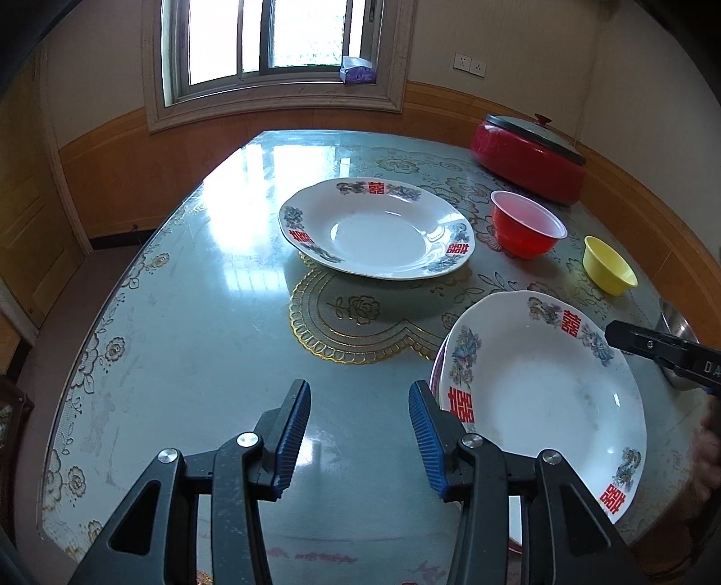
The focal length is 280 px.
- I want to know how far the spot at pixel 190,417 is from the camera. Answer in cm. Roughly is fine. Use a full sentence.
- Relative to the camera, the spot at pixel 190,417 sits at a depth of 16 cm.
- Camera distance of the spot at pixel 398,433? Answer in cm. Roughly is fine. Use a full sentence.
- The range from the camera to the spot at pixel 398,433 is 17 cm.
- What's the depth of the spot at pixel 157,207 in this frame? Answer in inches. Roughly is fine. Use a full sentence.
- The depth of the spot at pixel 157,207 is 54 in.
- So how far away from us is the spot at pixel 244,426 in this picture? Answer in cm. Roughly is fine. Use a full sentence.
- From where the picture was taken, the spot at pixel 244,426 is about 16 cm away.
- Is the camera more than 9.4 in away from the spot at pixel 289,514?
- No
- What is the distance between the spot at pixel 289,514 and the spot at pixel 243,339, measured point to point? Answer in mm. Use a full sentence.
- The actual distance between the spot at pixel 289,514 and the spot at pixel 243,339 is close to 134 mm.
